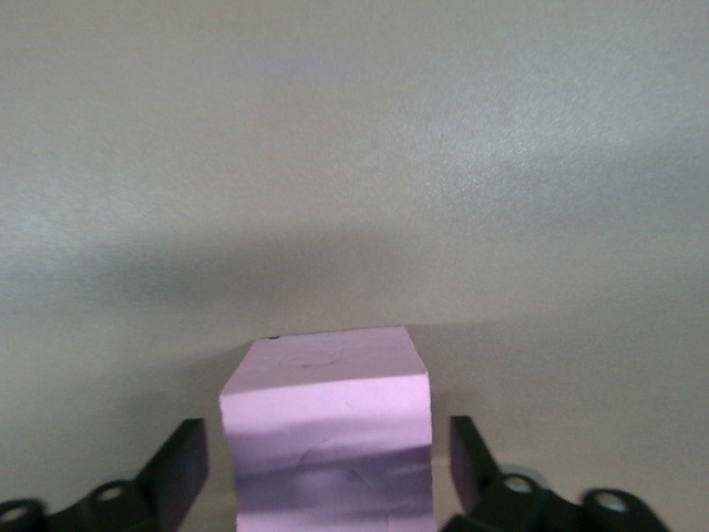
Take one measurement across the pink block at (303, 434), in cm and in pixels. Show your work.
Physical size ≈ 5.9 cm
Endpoints: (228, 438), (430, 428)
Size in the image = √((430 - 228)² + (438 - 428)²) = 202 px
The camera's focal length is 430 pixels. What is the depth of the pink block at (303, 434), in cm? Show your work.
Depth = focal length · physical size / size in the image = 430 · 5.9 / 202 = 12.6 cm
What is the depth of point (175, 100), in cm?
16.9
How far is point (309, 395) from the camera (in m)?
0.124
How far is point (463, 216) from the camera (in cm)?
17.7
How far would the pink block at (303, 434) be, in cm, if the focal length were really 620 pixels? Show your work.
Depth = focal length · physical size / size in the image = 620 · 5.9 / 202 = 18.1 cm
